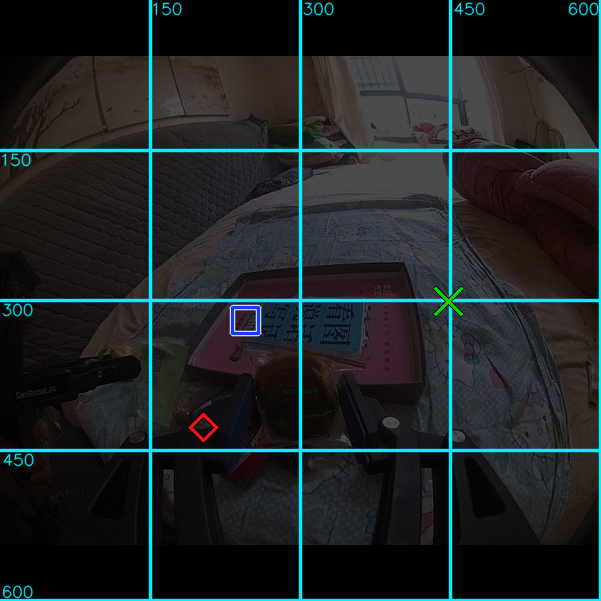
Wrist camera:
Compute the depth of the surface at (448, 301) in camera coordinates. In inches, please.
11.6
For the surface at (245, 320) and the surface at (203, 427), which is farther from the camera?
surface at (245, 320)
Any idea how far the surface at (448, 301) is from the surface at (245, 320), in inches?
12.7
